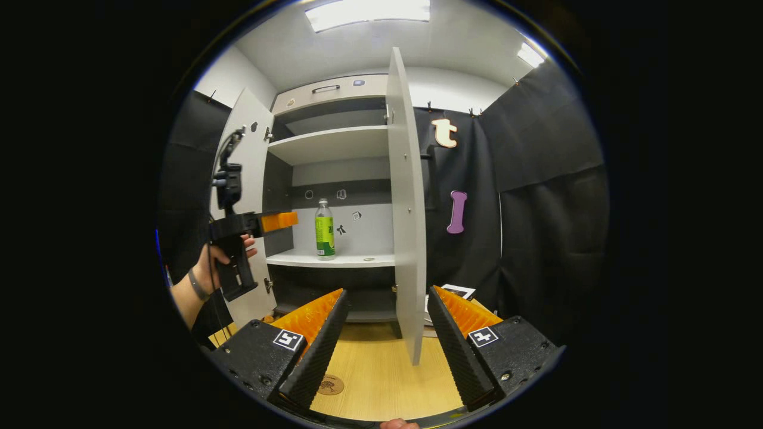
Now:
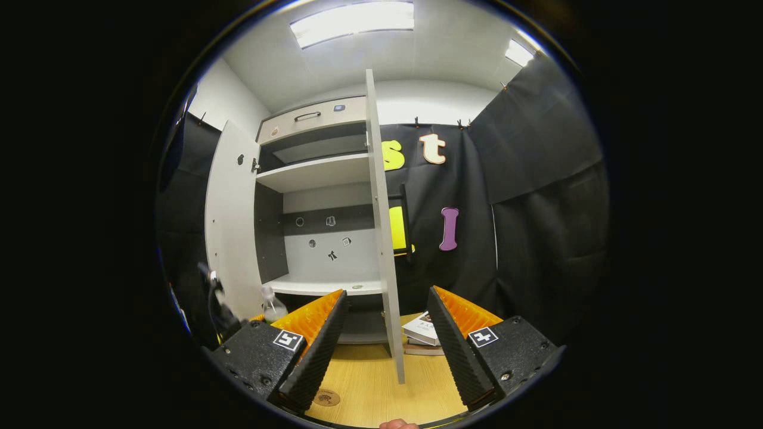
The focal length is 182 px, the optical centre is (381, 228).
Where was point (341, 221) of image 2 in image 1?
[352, 195]
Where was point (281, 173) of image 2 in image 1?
[295, 142]
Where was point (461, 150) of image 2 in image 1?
[471, 137]
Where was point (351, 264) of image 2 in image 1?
[361, 238]
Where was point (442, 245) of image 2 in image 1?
[450, 228]
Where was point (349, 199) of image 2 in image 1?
[362, 173]
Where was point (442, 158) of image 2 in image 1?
[453, 143]
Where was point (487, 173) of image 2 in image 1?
[497, 161]
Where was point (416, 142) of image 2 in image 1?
[429, 125]
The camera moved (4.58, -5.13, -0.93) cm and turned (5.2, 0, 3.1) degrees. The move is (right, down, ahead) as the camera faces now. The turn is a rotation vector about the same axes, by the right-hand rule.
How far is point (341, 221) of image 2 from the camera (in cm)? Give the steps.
In image 1: (352, 195)
Lens distortion: small
Without the rotation = (352, 195) rotated by (-5.2, 0, -3.1) degrees = (351, 213)
Shift in x = 351 - 341 = 10 px
Pixels from centre = 351 - 381 = -30 px
Depth = (focal length * move right - pixels from centre * move ahead) / shift = (182 * 4.58 - (-30) * (-0.93)) / 10 = (833.56 - 27.9) / 10 = 805.66 / 10 = 80.6 cm
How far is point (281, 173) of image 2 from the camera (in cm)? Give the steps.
In image 1: (295, 142)
Lens distortion: too large to triangulate
Depth: about 55.2 cm
